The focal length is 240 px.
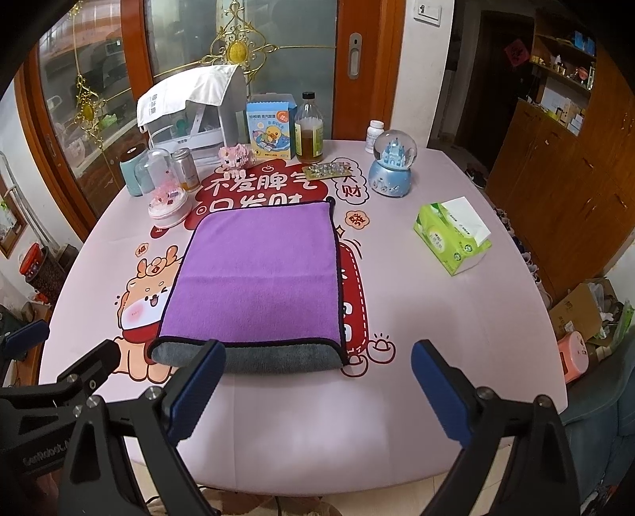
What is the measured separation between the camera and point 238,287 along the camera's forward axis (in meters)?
0.379

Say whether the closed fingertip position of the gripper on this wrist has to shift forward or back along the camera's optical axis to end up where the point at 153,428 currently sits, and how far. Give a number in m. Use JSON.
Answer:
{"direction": "back", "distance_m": 0.078}

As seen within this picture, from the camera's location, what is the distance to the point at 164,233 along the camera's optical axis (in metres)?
0.459

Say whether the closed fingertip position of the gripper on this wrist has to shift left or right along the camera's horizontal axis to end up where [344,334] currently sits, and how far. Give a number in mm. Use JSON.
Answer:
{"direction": "right", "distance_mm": 36}

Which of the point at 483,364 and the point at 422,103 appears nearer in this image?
the point at 483,364

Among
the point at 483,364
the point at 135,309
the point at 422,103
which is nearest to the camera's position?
the point at 483,364

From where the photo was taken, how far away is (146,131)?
49.7 cm

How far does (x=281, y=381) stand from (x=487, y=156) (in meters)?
3.161

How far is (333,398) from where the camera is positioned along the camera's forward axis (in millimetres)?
287

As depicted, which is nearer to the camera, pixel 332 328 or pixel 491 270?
pixel 332 328

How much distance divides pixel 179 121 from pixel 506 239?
3.136 feet

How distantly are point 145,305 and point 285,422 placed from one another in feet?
1.033

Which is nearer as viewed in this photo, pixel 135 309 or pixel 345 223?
pixel 135 309

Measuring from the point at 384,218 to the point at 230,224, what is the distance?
318 millimetres

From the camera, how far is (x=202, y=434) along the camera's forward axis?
0.244m

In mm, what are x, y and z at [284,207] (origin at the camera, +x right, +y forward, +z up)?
(-72, 494, 138)

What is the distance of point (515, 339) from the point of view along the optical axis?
0.326 m

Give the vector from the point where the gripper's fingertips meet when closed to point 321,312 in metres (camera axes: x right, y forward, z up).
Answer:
(0.003, 0.228, -0.022)

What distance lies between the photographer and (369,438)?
0.253 m

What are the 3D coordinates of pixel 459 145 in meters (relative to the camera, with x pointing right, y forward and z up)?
(1.956, 2.618, 1.772)

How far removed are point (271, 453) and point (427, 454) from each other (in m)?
0.205

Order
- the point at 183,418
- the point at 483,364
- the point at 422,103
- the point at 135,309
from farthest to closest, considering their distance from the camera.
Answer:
the point at 422,103
the point at 135,309
the point at 483,364
the point at 183,418

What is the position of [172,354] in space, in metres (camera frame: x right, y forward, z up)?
(-0.210, 0.288, -0.117)

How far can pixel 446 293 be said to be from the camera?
382 mm

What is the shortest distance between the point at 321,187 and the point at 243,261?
10.59 inches

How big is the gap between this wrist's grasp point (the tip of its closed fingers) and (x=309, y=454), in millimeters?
220

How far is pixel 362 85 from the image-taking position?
1.924ft
